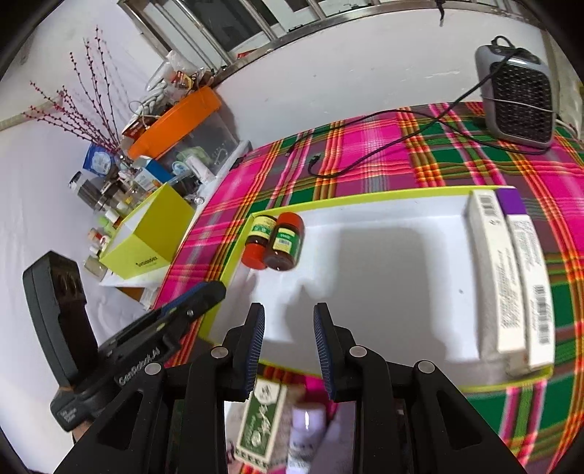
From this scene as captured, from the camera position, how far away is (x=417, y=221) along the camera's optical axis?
0.180 meters

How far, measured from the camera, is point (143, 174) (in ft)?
1.634

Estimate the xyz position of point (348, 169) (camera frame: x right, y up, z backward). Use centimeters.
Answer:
(7.3, 10.3, -26.6)

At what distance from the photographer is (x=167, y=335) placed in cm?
11.3

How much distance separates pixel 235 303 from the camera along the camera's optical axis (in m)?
0.231

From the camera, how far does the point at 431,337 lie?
125 millimetres

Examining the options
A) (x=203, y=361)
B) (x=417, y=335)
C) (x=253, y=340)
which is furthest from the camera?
(x=417, y=335)

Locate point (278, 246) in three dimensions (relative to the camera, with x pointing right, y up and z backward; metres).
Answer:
(-0.011, 0.004, -0.206)

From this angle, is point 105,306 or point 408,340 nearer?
point 408,340

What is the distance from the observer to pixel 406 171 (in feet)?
0.742

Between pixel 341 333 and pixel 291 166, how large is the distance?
326 mm

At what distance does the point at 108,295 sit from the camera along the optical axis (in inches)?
29.69

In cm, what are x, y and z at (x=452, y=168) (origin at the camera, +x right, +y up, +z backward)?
(18.2, 9.3, -19.3)

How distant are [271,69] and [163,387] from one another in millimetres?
647

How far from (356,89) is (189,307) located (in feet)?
1.933

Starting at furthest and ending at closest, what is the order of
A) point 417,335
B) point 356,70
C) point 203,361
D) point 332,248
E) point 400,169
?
point 356,70, point 400,169, point 332,248, point 417,335, point 203,361

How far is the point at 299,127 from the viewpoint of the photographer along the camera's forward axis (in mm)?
580

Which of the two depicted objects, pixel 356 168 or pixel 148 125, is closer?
pixel 356 168

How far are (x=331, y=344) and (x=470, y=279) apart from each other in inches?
5.04

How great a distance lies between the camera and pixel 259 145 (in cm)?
65.8

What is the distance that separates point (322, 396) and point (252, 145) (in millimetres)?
701

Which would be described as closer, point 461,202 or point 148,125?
point 461,202

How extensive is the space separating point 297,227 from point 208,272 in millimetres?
150
